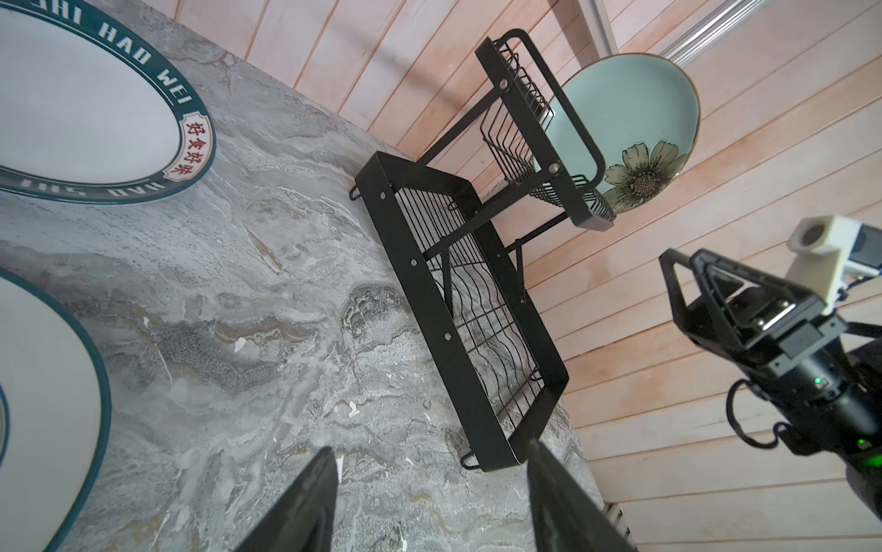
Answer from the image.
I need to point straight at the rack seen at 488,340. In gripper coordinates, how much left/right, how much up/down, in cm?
right by 9.8 cm, then down by 22.0 cm
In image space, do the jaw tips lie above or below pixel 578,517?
above
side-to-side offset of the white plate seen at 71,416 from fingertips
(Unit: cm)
left by 20.6 cm
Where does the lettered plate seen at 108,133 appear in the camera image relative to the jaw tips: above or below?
above
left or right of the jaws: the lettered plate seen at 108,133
left
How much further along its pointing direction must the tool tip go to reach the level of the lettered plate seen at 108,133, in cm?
22.4 cm
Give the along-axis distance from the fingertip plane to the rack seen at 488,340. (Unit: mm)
359 mm
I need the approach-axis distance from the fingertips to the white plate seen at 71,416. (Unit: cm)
6.8 cm
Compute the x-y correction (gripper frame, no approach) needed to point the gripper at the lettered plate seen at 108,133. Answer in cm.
left by 26.5 cm, then up by 7.8 cm
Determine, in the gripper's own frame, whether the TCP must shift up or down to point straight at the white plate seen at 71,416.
down
